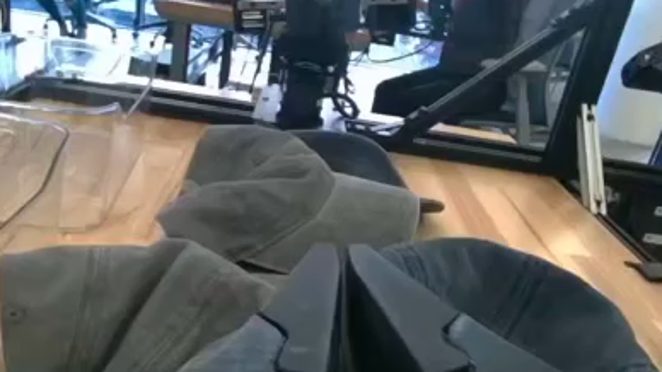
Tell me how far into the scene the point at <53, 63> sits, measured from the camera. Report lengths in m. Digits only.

0.808

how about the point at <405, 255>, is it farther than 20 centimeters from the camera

Yes

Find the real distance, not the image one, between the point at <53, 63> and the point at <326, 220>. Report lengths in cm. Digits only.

59.1

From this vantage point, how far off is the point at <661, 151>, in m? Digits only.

2.959

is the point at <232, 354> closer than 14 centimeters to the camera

Yes

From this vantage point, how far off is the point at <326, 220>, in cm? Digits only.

44.8

